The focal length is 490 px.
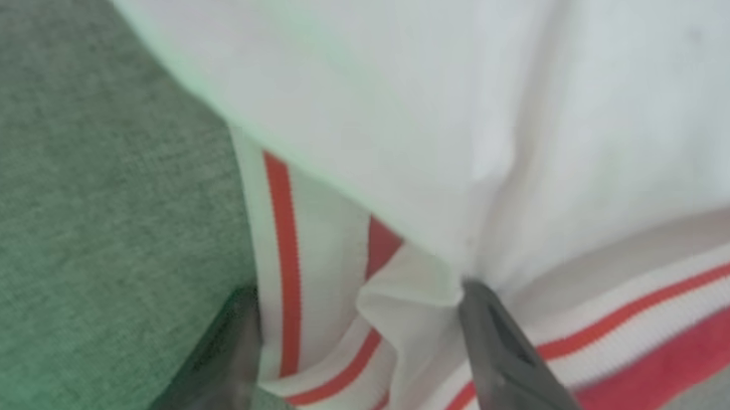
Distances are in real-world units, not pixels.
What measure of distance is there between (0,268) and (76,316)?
0.013 metres

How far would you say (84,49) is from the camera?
67mm

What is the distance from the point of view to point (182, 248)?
0.079m

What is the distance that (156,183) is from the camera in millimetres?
75

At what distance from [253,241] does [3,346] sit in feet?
0.139

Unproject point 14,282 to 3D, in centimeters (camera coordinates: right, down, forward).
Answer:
(-5.3, 1.2, 7.4)

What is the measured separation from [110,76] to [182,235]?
0.026 m

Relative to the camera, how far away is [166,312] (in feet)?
0.267

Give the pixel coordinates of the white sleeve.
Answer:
[532,71]

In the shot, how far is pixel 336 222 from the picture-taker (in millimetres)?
85

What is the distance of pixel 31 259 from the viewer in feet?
0.242

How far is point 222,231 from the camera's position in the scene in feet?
0.262

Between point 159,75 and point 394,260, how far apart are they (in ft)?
0.161

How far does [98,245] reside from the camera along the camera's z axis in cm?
7.6

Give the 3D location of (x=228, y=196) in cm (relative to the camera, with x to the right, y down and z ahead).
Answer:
(-2.2, -0.1, 7.9)
